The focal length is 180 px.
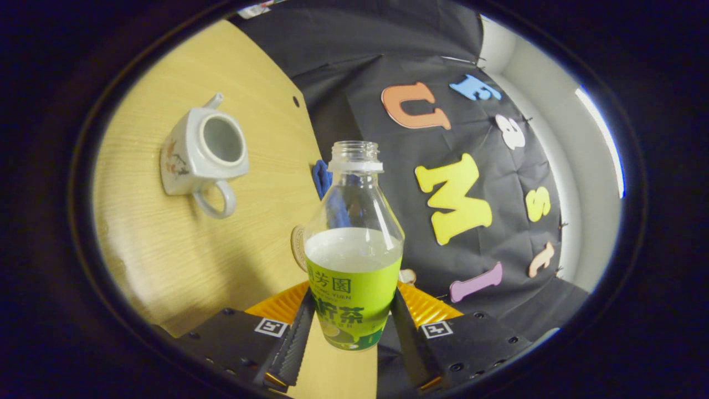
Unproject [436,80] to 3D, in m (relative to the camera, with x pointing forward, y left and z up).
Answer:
(0.726, -0.478, 0.837)

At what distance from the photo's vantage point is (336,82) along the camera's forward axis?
2.356ft

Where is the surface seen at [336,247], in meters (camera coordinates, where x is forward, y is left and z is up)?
(0.089, 0.010, -0.026)

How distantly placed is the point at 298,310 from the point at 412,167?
716 mm

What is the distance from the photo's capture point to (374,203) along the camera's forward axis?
0.099 meters

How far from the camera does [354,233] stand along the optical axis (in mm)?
91

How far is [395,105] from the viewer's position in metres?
0.715

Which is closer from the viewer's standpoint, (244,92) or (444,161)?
(244,92)

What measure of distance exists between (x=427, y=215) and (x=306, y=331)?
68.3 centimetres

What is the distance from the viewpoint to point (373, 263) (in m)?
0.087

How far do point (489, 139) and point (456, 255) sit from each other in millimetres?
719

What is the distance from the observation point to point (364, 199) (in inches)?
3.85

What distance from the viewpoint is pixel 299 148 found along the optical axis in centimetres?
49.4

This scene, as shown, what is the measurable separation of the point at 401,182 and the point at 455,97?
717 millimetres

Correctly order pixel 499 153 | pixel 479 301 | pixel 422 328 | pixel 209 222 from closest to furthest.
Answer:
pixel 422 328 < pixel 209 222 < pixel 479 301 < pixel 499 153

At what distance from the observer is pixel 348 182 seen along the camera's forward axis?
10.0cm

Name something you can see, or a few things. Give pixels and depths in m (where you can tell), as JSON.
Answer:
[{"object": "white teapot", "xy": [202, 152]}, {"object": "green-labelled water bottle", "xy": [353, 266]}, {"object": "round coaster", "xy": [297, 246], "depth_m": 0.293}]

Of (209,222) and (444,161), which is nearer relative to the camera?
(209,222)
